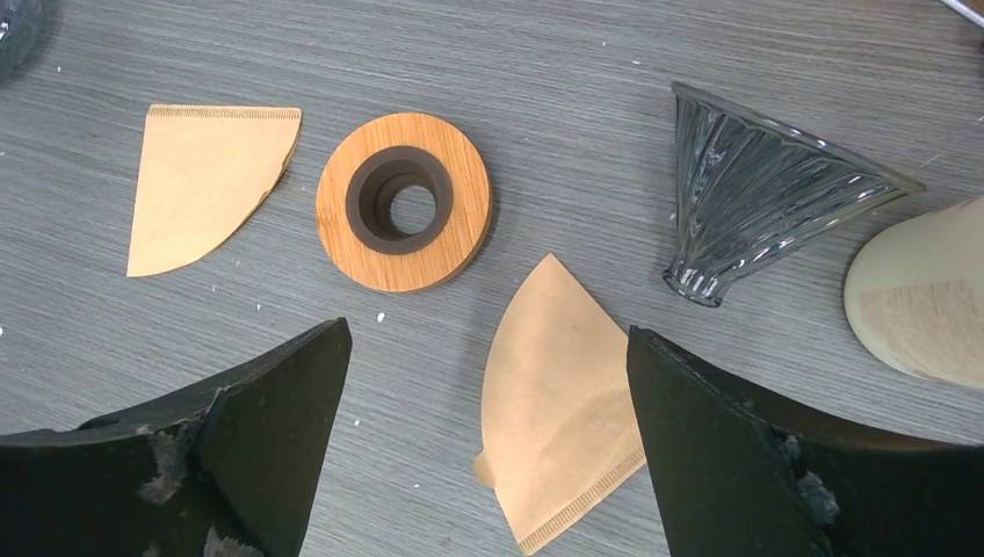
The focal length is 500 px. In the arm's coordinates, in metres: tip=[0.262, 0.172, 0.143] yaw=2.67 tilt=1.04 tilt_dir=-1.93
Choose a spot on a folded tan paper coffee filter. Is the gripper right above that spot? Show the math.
Folded tan paper coffee filter: pixel (557, 395)
Spot straight below the gripper: (536, 345)
Error right in the image: about 0.011 m
Error up in the image: about -0.027 m
Image right, in the arm's axes = (cos(yaw), sin(yaw)) = (cos(2.67), sin(2.67)) = (-0.891, 0.454)
Image up, in the arm's axes = (-sin(yaw), cos(yaw)) = (-0.454, -0.891)
Move = error right * image right + error up * image up = 0.011 * (-0.891, 0.454) + (-0.027) * (-0.454, -0.891) = (0.002, 0.029) m
Goal = tip + move = (0.262, 0.172) + (0.002, 0.029) = (0.264, 0.201) m
Length of the move = sqrt(0.002^2 + 0.029^2) = 0.029 m
Lined up (within 0.02 m)? 0.029 >= 0.02, so no
